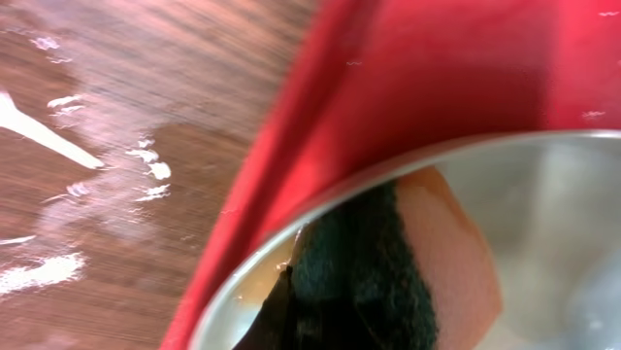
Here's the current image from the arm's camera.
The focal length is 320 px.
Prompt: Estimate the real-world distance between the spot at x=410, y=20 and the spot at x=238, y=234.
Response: 7.6 centimeters

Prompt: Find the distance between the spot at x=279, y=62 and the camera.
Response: 7.7 centimeters

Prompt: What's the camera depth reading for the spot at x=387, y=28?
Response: 7.3 centimeters

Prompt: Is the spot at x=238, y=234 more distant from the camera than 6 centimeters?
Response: yes

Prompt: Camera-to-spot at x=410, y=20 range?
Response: 7.3 centimeters

